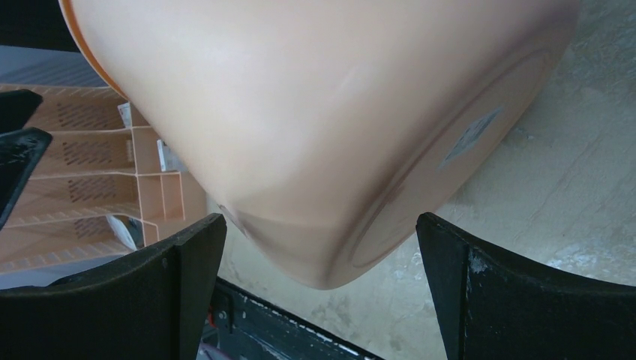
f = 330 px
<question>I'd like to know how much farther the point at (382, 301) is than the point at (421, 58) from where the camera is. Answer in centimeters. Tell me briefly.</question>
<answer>25.5 cm behind.</answer>
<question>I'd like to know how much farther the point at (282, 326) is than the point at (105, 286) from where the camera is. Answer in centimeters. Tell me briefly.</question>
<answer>39.7 cm behind.</answer>
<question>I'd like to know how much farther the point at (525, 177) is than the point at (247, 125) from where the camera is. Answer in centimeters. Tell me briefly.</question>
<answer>12.9 cm behind.</answer>
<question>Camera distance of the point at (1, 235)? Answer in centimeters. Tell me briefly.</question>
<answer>The depth is 60.7 cm.</answer>
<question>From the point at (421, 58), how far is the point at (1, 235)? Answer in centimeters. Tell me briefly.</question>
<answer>Around 83.1 cm.</answer>
